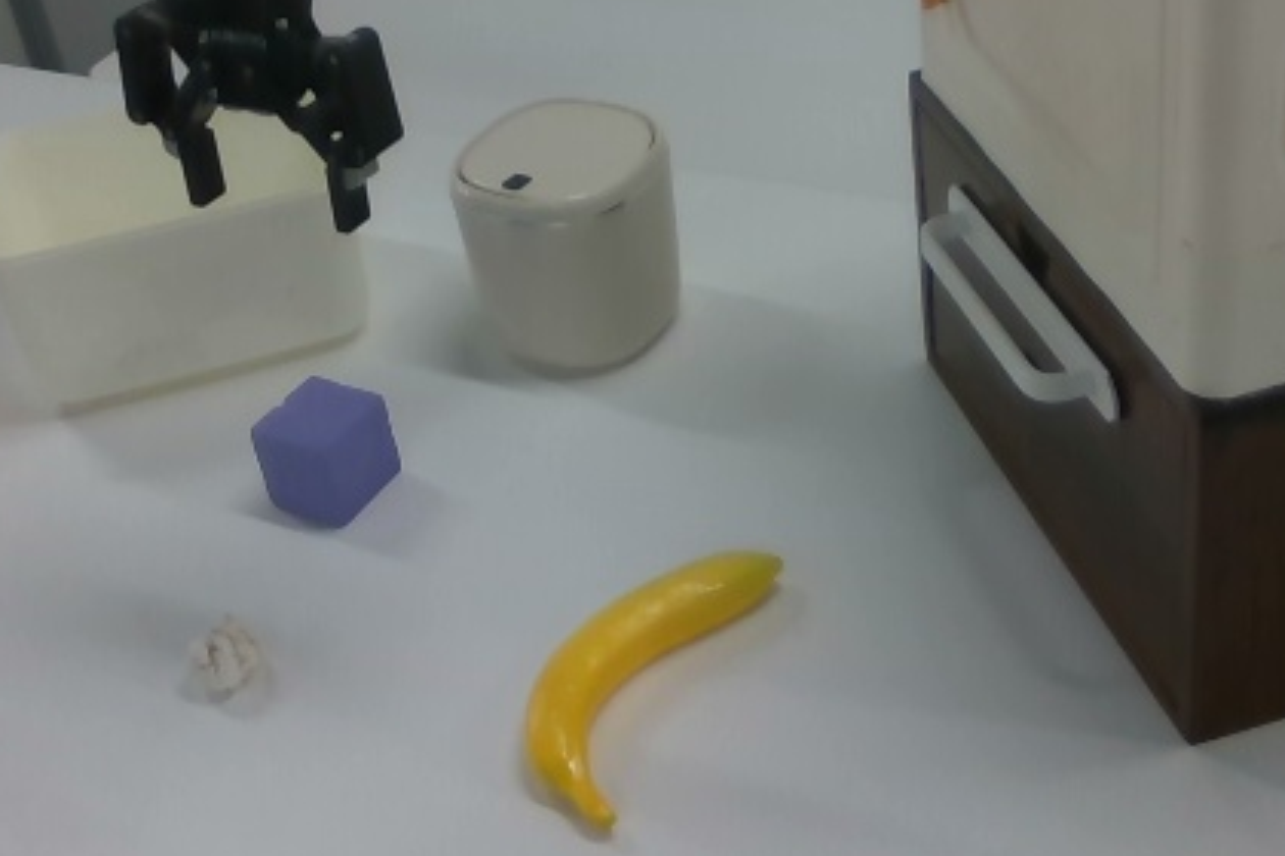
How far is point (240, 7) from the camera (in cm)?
85.8
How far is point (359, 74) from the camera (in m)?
0.874
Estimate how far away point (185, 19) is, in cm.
86.3
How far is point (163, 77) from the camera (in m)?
0.952
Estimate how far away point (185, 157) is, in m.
0.946
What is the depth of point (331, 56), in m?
0.865
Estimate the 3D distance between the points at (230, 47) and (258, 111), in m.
0.034
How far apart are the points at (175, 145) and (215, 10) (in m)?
0.117
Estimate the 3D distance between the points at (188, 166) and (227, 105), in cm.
5.2
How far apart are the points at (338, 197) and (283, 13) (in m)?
0.095
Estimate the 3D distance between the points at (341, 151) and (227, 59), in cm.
7.2
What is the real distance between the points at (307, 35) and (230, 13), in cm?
4.4
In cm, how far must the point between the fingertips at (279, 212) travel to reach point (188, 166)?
5.2
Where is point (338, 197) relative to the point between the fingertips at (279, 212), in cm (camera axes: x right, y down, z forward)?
3.6, -0.6, -3.9
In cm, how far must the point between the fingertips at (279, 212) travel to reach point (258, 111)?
6.4
